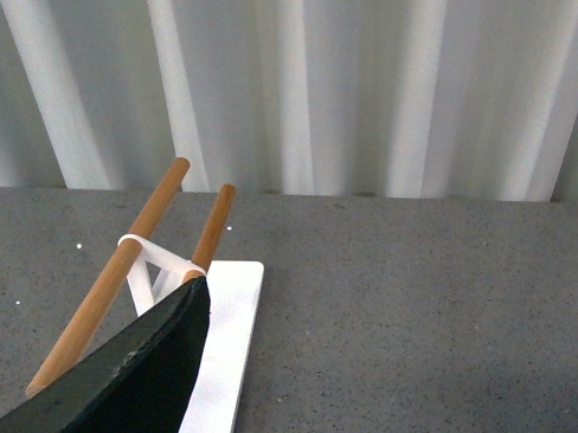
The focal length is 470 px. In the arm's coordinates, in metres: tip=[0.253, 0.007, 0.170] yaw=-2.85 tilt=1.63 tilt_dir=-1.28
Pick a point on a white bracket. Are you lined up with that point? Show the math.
White bracket: at (173, 267)
Spot straight below the gripper: below the image
Gap right in the image ≈ -0.135 m
Gap up in the image ≈ 0.205 m
Image right, in the arm's axes = (cos(yaw), sin(yaw)) = (cos(-2.85), sin(-2.85)) = (-0.958, -0.287)
Image up, in the arm's axes = (-sin(yaw), cos(yaw)) = (0.287, -0.958)
Move = gap right * image right + gap up * image up = -0.135 * (-0.958, -0.287) + 0.205 * (0.287, -0.958) = (0.188, -0.158) m
Goal = tip + move = (0.253, 0.007) + (0.188, -0.158) = (0.441, -0.151) m
Distance to move = sqrt(0.188^2 + (-0.158)^2) = 0.246 m
Lined up (within 0.02 m)? 0.246 >= 0.02, so no
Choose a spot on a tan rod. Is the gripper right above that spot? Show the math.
Tan rod: at (65, 354)
Spot straight below the gripper: below the image
Gap right in the image ≈ -0.158 m
Gap up in the image ≈ 0.107 m
Image right, in the arm's axes = (cos(yaw), sin(yaw)) = (cos(-2.85), sin(-2.85)) = (-0.958, -0.287)
Image up, in the arm's axes = (-sin(yaw), cos(yaw)) = (0.287, -0.958)
Move = gap right * image right + gap up * image up = -0.158 * (-0.958, -0.287) + 0.107 * (0.287, -0.958) = (0.182, -0.057) m
Goal = tip + move = (0.253, 0.007) + (0.182, -0.057) = (0.435, -0.050) m
Distance to move = sqrt(0.182^2 + (-0.057)^2) = 0.191 m
Lined up (within 0.02 m)? 0.191 >= 0.02, so no
